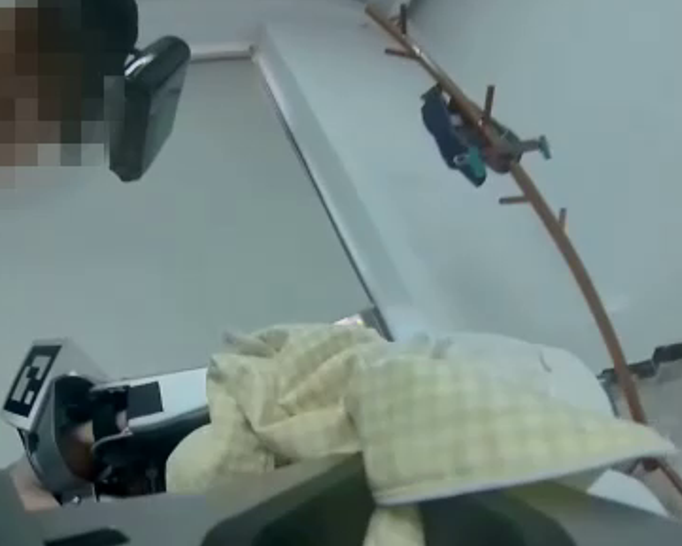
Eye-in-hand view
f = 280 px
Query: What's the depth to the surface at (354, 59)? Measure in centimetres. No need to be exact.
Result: 142
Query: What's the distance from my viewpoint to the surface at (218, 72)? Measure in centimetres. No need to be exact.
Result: 139
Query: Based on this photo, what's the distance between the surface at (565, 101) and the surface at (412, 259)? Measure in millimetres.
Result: 1143
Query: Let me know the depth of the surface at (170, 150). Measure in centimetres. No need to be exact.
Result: 111
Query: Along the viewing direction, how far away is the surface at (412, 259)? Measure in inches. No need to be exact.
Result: 37
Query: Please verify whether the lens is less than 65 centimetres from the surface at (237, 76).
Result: No.
